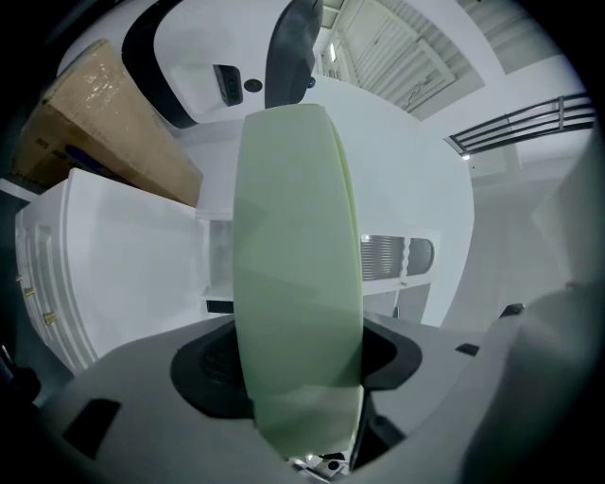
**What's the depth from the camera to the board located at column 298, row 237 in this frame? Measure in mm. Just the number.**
82

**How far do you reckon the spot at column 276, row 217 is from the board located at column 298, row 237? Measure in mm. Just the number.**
18

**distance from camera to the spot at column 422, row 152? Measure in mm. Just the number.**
929

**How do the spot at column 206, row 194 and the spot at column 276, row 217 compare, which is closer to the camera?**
spot at column 276, row 217

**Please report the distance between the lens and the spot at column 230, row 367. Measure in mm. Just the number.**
70

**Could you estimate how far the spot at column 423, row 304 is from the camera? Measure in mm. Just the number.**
664

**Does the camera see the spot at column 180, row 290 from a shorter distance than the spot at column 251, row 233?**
no

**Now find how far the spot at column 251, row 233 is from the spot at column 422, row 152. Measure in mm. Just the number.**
1613

